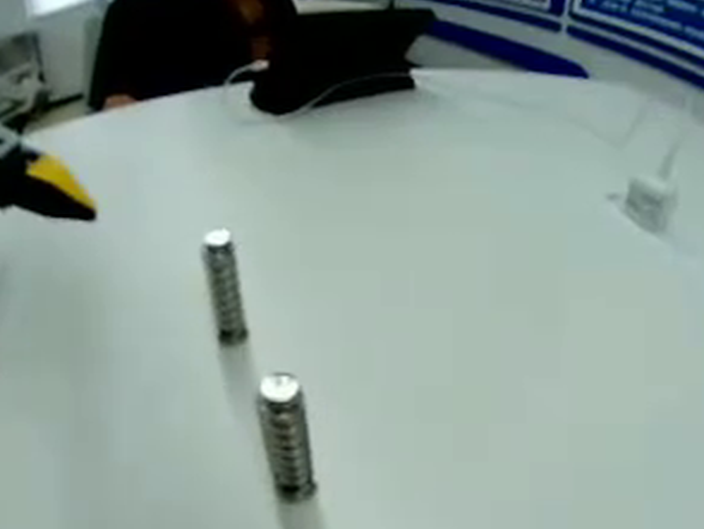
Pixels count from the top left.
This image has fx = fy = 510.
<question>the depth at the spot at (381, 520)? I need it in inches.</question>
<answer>6.5 inches, roughly.</answer>
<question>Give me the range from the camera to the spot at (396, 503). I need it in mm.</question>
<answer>About 171 millimetres from the camera.</answer>
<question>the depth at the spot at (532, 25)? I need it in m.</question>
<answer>Around 2.670 metres.</answer>
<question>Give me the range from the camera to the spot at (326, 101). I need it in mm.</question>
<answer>That's 598 millimetres.</answer>
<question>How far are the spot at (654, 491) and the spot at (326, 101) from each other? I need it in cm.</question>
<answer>Around 54.3 centimetres, point to point.</answer>
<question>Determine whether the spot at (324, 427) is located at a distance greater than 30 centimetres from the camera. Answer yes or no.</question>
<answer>no</answer>
